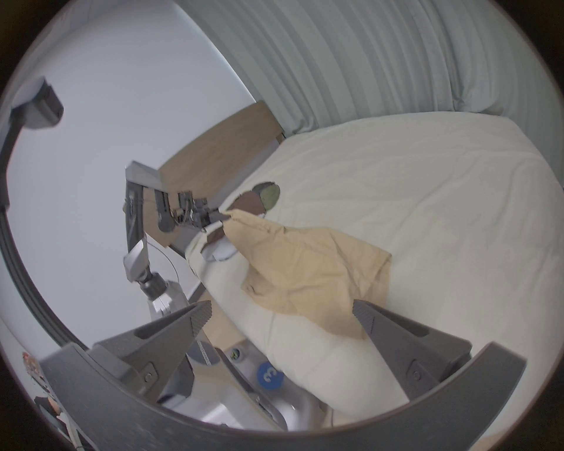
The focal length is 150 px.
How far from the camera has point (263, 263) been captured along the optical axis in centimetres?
38.4

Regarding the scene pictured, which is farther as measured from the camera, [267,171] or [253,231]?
[267,171]

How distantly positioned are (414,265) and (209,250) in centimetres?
74.2

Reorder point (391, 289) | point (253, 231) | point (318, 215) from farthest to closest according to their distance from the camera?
point (318, 215), point (253, 231), point (391, 289)

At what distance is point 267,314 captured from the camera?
368 mm

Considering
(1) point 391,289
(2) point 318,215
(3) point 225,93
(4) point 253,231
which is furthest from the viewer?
(3) point 225,93

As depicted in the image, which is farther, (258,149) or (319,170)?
(258,149)

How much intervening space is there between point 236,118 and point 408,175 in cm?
130.5

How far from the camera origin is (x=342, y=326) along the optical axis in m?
0.23

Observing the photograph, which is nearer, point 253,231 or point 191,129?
point 253,231

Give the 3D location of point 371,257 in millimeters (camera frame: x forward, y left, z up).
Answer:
(300, -197, -69)

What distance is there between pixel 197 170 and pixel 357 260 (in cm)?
111.4

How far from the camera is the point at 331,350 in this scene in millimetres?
241

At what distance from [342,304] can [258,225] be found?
29.9cm

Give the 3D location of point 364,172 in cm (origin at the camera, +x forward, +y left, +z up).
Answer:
(53.0, -32.1, 20.9)

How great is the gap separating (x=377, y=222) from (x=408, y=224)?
8.3cm

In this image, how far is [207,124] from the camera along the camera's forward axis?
1.02 m

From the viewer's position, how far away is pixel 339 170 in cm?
62.1

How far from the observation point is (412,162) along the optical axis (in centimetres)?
42.7

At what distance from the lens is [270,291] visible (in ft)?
1.33

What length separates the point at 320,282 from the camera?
293 mm

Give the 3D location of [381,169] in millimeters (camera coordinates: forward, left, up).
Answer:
(489, -374, 210)

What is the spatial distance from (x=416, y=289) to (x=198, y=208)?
0.61m
